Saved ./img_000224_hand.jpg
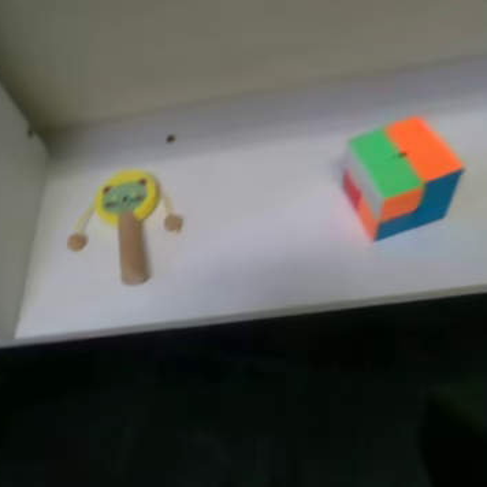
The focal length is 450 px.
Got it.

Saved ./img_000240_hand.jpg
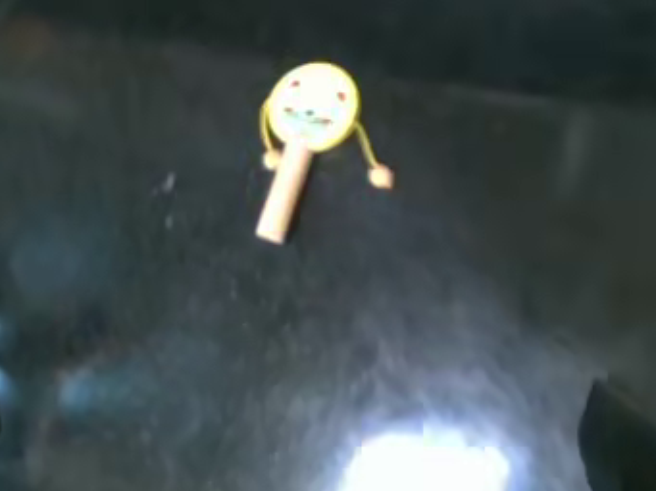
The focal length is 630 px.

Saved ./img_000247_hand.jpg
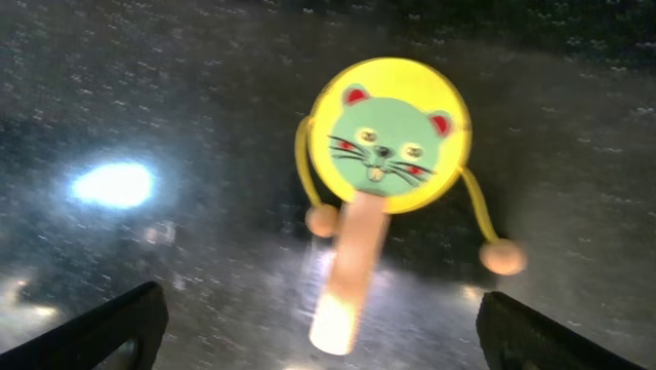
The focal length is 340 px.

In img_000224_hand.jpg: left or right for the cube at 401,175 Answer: right
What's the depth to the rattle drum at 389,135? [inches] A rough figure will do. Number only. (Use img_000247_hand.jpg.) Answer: 4
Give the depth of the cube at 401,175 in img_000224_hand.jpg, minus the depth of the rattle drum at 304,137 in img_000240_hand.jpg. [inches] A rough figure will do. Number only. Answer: -3
